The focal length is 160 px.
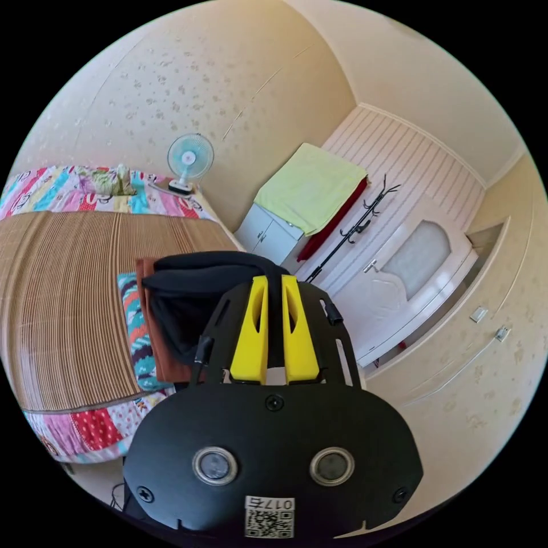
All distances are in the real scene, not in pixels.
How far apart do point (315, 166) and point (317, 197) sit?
1.752 feet

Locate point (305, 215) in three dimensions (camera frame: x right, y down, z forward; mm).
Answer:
(437, -893, 2100)

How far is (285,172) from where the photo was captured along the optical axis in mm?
2171

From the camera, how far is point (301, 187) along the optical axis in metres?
2.100

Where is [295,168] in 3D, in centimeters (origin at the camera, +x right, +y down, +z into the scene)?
(33.4, -170.2, 210.8)

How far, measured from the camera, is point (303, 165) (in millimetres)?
2061

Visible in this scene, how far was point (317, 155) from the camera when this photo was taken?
1975mm

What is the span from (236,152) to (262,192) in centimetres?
79.9

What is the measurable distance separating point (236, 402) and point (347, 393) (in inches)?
1.56

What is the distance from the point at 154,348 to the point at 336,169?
8.688ft

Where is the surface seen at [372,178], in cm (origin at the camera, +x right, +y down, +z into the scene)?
(153.7, -158.4, 193.4)

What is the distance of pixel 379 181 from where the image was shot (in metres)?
1.892

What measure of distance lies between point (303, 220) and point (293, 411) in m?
2.282

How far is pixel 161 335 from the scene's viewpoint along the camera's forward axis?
1.151 feet

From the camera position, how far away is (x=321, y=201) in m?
2.010

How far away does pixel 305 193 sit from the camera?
208.2cm

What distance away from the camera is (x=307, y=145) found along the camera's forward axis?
2.009m
